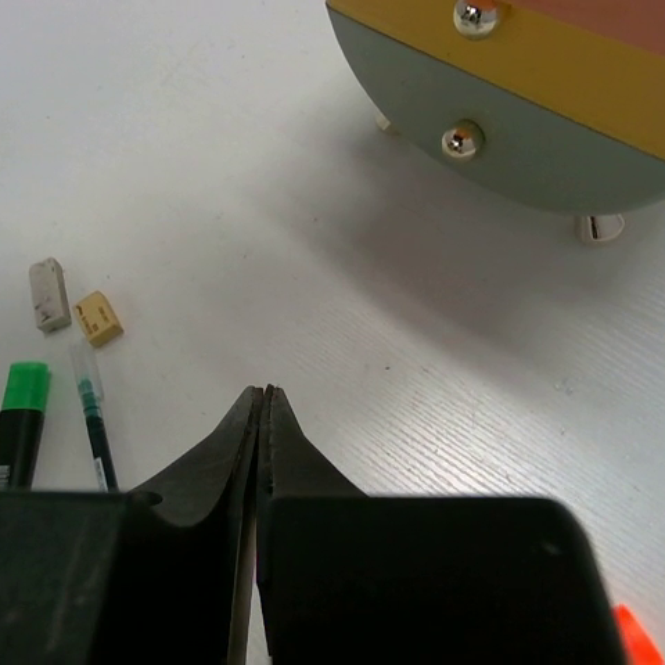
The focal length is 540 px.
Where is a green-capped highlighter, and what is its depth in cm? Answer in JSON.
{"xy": [20, 421], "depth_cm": 33.3}
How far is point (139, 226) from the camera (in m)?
0.400
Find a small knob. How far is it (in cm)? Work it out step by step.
Pixel: (475, 20)
Edges: (453, 20), (500, 20)
Size in the image = 500 - 453 = 47 px
Real size: about 1.9 cm
Distance = focal length * real size / size in the image = 540 * 1.9 / 47 = 21.8 cm
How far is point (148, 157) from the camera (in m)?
0.429
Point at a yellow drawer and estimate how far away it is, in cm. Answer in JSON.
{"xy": [661, 104], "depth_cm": 20.9}
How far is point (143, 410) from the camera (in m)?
0.335
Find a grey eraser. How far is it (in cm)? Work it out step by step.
Pixel: (45, 276)
Edges: (32, 298), (65, 292)
Size in the image = sqrt((65 - 32)^2 + (298 - 292)^2) = 34 px
Real size: about 2.4 cm
Distance = focal length * real size / size in the image = 540 * 2.4 / 34 = 38.1 cm
